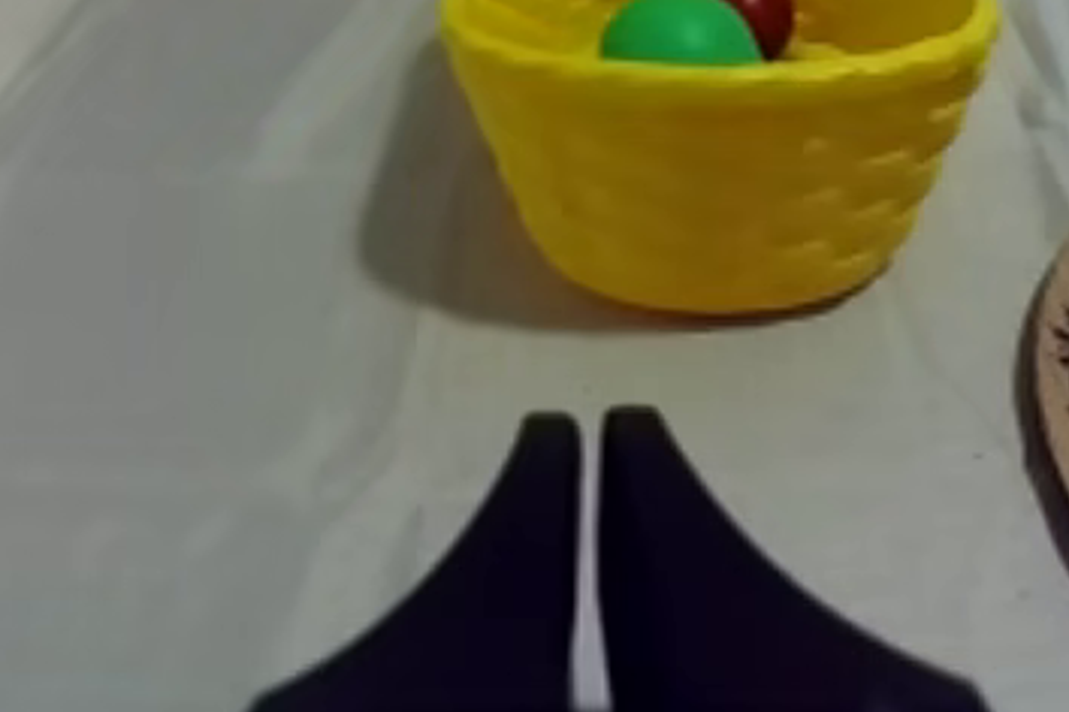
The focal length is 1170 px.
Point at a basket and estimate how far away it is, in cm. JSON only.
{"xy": [726, 182], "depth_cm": 35.9}
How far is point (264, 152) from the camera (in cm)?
53.3
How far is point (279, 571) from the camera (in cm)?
33.7
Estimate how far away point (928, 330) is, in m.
0.39
